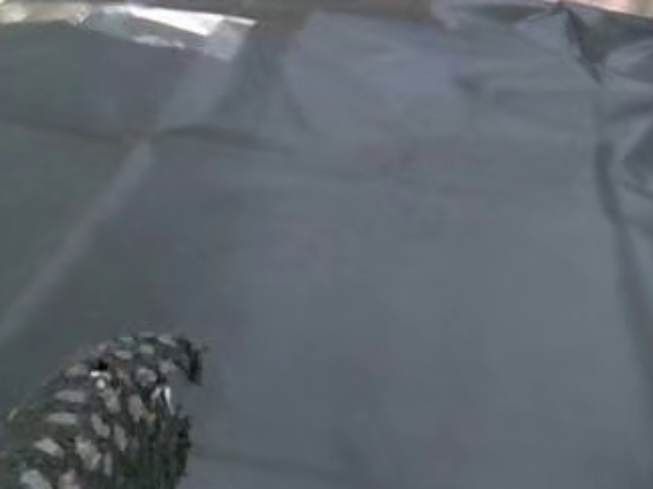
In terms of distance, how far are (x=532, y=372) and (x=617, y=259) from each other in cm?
9.5

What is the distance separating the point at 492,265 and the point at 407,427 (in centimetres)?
10.4

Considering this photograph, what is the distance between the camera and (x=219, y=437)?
243 mm

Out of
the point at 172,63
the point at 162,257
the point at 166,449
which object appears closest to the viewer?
the point at 166,449

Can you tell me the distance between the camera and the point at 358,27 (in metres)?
0.56

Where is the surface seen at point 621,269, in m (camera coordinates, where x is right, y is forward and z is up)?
(0.127, 0.345, -0.011)

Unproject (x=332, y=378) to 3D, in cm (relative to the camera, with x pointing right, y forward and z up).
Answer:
(0.3, 26.9, -4.5)

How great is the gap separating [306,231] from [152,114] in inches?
4.80

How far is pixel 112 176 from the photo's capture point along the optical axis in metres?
0.36

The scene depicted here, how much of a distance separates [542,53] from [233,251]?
0.32 meters

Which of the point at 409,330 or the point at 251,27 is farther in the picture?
the point at 251,27

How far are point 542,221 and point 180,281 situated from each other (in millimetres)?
168

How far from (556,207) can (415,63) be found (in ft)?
0.55

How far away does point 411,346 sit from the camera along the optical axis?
28.8cm

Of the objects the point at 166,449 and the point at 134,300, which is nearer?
the point at 166,449

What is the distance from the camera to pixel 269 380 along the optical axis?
0.873 ft

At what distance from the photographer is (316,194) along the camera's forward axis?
1.205ft

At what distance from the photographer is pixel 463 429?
10.11 inches

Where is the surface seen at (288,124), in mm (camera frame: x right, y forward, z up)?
(-18, 422, 60)

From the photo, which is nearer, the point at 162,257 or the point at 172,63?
the point at 162,257

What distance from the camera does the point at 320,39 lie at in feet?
1.73

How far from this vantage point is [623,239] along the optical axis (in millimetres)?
365

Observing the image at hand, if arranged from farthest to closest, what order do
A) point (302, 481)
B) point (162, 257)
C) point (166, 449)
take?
point (162, 257) → point (302, 481) → point (166, 449)
